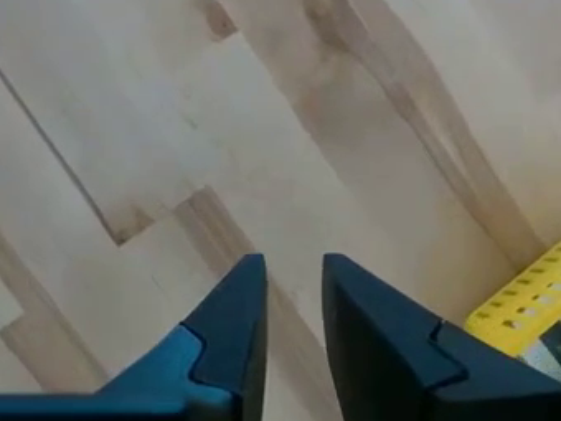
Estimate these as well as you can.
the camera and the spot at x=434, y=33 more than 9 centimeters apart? yes
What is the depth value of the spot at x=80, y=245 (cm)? approx. 20.6 centimeters
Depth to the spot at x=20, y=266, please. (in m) approx. 0.203 meters
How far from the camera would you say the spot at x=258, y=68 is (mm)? approx. 212 millimeters
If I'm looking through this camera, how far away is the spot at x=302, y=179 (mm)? approx. 216 millimeters
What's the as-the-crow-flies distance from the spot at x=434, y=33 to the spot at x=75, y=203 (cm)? approx. 16.0 centimeters
